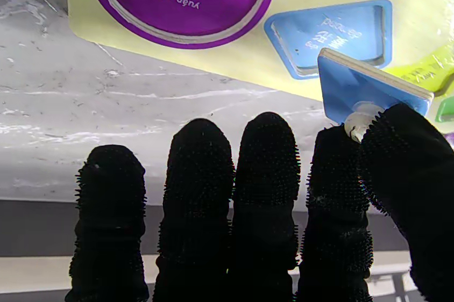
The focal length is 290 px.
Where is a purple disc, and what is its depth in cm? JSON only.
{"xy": [187, 12], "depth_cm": 9.1}
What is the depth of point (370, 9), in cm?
9.5
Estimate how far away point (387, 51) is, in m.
0.116
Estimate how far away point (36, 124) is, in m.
0.166
